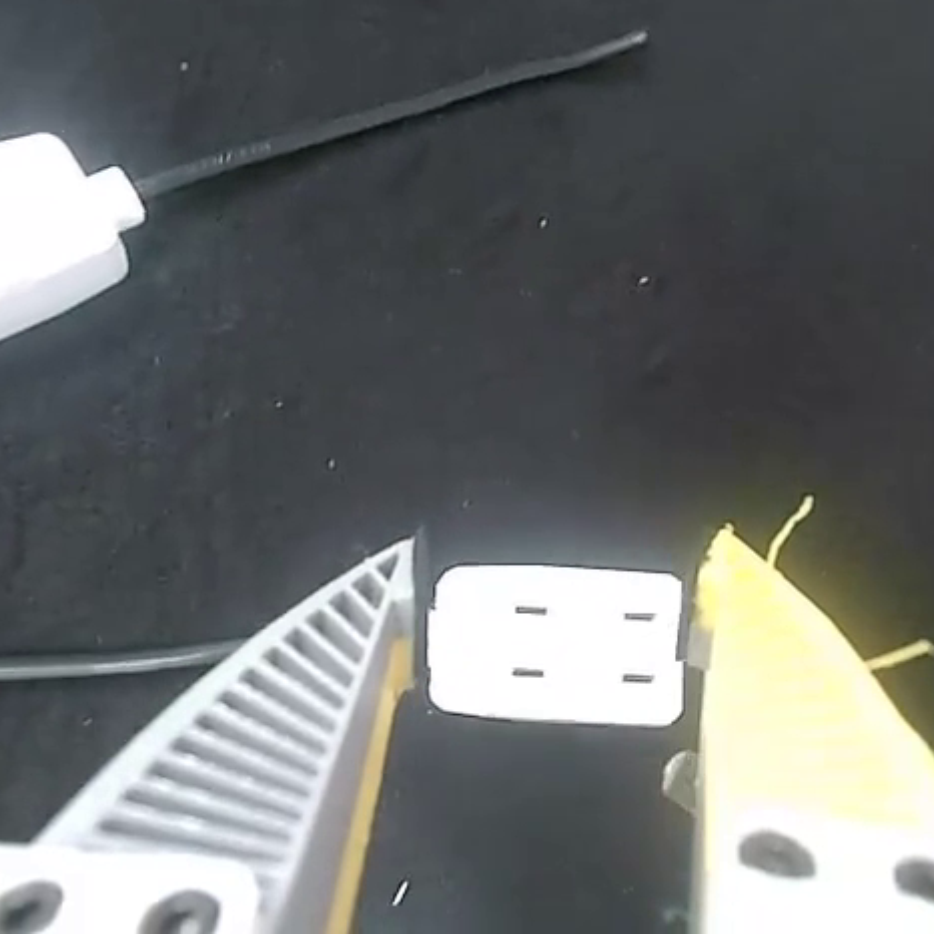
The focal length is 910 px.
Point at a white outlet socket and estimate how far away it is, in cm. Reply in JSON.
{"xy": [554, 648], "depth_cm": 17.9}
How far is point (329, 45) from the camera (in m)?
0.23
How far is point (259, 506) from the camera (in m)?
0.19
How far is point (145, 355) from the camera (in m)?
0.20
